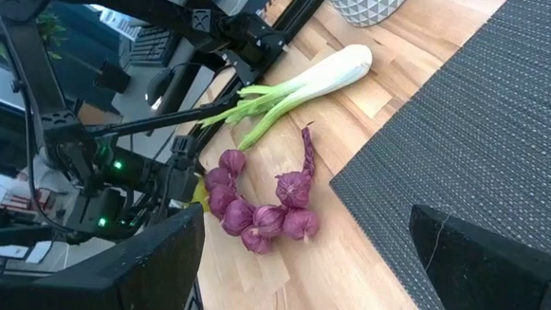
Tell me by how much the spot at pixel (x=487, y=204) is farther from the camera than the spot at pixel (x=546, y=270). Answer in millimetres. 237
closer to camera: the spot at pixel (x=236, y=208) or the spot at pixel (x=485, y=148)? spot at pixel (x=485, y=148)
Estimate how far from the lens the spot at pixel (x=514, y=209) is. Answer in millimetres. 279
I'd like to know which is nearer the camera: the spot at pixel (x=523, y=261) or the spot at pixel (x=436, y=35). spot at pixel (x=523, y=261)
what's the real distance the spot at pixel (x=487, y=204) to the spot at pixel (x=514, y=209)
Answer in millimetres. 22
